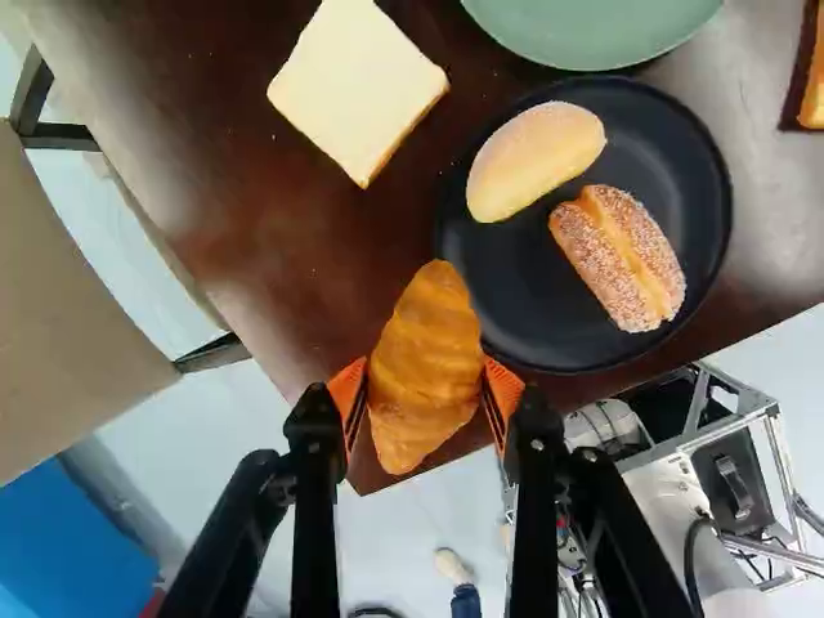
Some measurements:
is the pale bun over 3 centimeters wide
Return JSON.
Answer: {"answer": true}
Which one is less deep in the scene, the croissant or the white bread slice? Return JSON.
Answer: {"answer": "croissant"}
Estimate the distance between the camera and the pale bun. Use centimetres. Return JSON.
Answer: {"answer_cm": 22.1}
